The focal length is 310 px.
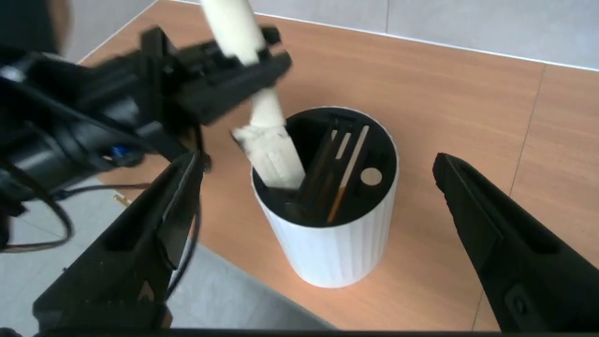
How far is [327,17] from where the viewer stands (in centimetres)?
77.7

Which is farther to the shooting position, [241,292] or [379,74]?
[241,292]

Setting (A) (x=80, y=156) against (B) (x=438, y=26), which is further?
(B) (x=438, y=26)

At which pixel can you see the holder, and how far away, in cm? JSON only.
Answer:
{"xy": [327, 225], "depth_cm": 28.6}

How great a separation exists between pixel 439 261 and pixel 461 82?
383 millimetres

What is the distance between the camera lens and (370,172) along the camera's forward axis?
0.305 m

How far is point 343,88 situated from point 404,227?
34.4 centimetres

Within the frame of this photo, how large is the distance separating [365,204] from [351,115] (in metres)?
0.101

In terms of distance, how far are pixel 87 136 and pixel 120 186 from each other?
446 millimetres

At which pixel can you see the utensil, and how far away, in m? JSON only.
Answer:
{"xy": [267, 140], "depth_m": 0.286}

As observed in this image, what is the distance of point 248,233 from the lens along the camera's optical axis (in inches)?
20.16

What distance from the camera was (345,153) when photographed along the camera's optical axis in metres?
0.319

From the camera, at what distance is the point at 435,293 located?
41.1 centimetres

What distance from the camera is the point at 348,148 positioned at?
0.321 meters

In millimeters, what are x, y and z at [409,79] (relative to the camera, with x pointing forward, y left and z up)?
(656, -238, 190)

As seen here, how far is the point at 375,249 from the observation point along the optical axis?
374 mm

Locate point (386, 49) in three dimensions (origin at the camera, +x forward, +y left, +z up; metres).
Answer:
(0.728, -0.208, 0.282)

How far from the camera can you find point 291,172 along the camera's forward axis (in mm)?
313

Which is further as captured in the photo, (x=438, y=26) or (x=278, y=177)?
(x=438, y=26)
